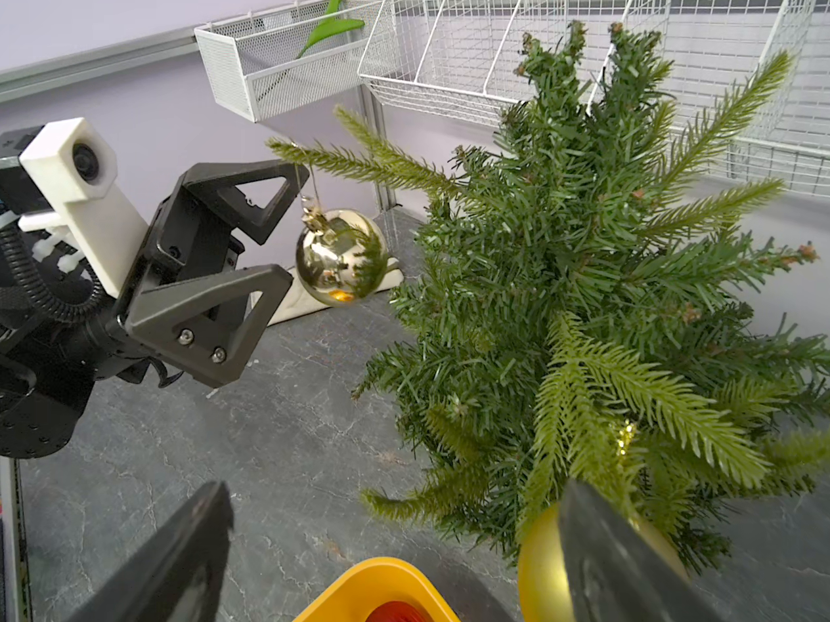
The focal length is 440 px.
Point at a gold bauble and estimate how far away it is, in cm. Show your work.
Position in the image: (354, 275)
Opposite edges: (296, 257), (389, 257)
Apparent size = 389 - 296 = 93 px
True size ~ 4.8 cm
Distance = focal length * true size / apparent size = 440 * 4.8 / 93 = 22.7 cm
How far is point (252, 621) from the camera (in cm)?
39.1
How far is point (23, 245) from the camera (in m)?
0.202
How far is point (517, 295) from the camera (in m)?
0.239
